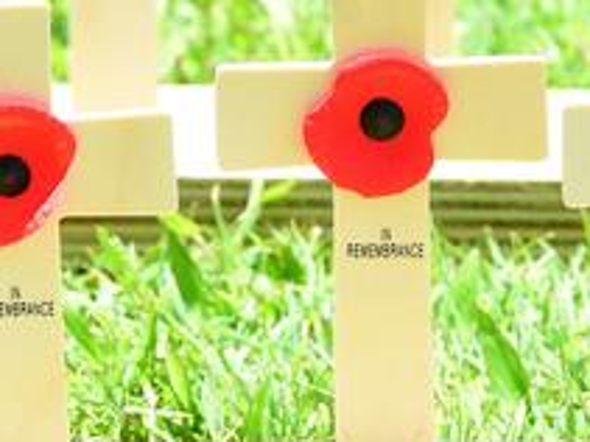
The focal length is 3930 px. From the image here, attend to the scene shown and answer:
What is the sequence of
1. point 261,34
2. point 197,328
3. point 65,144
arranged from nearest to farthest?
1. point 65,144
2. point 197,328
3. point 261,34

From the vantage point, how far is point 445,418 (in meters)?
3.72

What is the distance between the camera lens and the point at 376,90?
11.0 ft

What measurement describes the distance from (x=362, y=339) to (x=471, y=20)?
4.29ft

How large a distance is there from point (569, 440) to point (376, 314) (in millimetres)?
396

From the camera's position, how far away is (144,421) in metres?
3.76

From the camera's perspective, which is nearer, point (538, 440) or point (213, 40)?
point (538, 440)

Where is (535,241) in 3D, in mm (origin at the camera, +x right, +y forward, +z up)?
(250, 4095, -22)

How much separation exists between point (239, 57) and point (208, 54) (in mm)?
46

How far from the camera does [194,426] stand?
3.75 meters

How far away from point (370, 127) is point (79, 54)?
856mm

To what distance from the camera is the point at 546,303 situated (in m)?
3.93

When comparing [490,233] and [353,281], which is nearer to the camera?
[353,281]

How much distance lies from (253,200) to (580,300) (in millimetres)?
365

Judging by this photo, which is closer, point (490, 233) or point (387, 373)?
point (387, 373)

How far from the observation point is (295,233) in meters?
4.09

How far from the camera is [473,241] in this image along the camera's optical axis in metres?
4.10

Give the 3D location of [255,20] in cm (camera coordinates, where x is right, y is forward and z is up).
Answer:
(-5, 475, 24)

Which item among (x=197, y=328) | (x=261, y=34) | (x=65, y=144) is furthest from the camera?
(x=261, y=34)

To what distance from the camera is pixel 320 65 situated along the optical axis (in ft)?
11.1

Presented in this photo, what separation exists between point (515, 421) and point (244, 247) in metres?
0.48

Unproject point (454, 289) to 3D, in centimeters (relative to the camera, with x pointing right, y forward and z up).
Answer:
(16, 393, -7)

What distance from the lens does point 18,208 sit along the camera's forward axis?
3.26 metres
